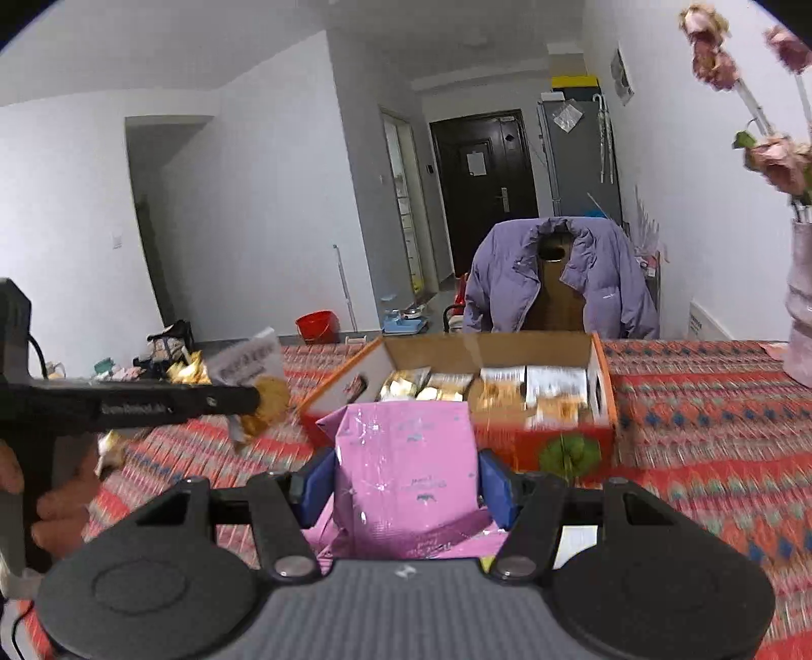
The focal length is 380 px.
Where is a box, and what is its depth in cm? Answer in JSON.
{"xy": [449, 354], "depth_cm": 55.7}
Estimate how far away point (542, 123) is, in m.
2.306
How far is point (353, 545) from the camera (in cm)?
11.1
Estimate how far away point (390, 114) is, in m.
3.188
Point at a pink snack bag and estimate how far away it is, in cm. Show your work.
Pixel: (407, 457)
Edge pixels: (335, 486), (477, 471)
Span in pixels = sqrt((477 - 335)^2 + (486 - 471)^2) = 143 px
Physical span: about 4.8 cm
Distance = focal length * physical span / span in pixels = 380 * 4.8 / 143 = 12.8 cm
